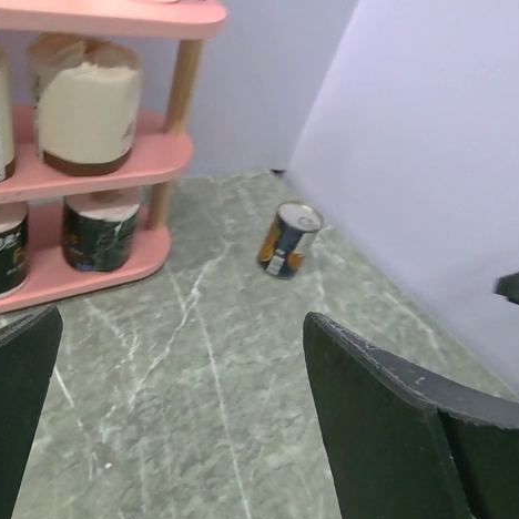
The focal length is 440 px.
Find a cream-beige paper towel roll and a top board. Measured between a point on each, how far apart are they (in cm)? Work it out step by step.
Cream-beige paper towel roll: pixel (85, 78), depth ≈ 40.1 cm
Top board: pixel (184, 19), depth ≈ 40.3 cm
Gap across the image ≈ 10.8 cm
Depth gap = 40.3 − 40.1 = 0.2 cm
Straight-line distance = √(gap across the image² + depth gap²) = √(10.8² + 0.2²) = 10.8 cm
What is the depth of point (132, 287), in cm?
63.7
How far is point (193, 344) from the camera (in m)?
0.590
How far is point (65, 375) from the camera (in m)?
0.514
